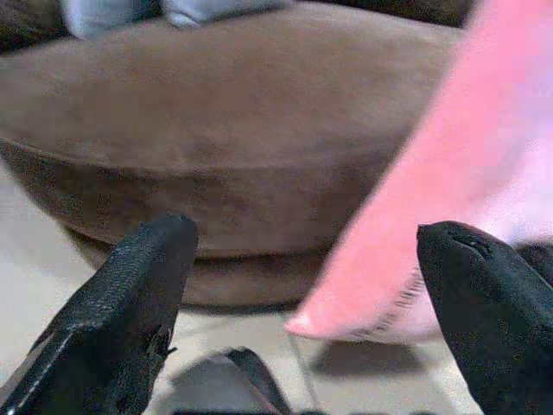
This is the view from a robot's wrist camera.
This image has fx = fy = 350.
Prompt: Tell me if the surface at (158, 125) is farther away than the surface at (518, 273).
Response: yes

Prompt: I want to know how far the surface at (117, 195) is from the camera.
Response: 38.3 cm

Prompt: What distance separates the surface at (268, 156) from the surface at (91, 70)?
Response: 23.5 cm

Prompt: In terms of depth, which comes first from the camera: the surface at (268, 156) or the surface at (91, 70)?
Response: the surface at (268, 156)

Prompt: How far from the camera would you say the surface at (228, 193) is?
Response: 36.8 cm

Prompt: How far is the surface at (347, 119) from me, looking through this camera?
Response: 35.0 cm

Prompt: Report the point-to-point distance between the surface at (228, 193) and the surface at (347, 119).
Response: 14.1 cm

